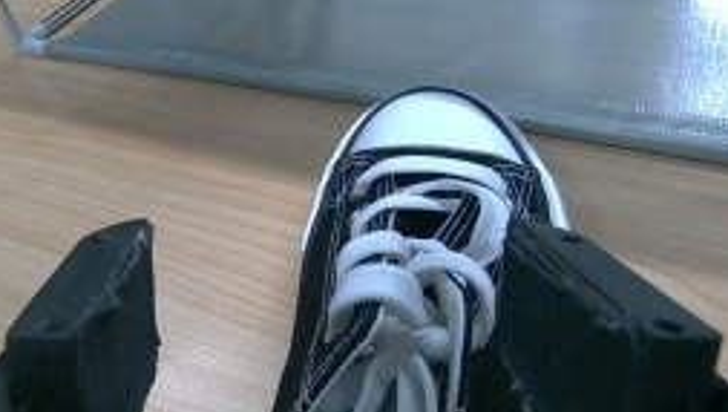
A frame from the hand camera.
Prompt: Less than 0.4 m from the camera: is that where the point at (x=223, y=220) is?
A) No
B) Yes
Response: B) Yes

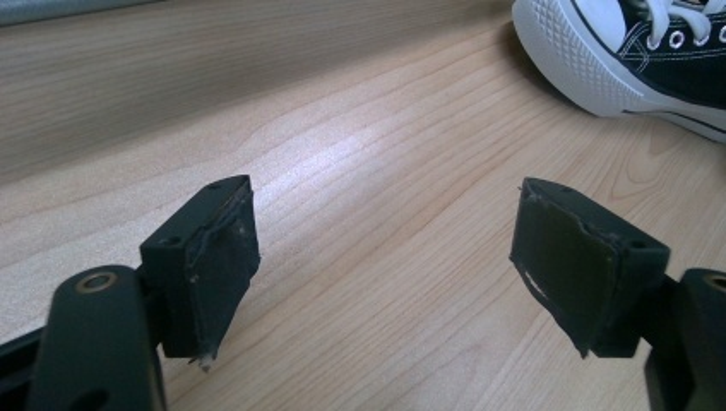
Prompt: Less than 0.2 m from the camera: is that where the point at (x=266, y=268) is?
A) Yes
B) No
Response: A) Yes

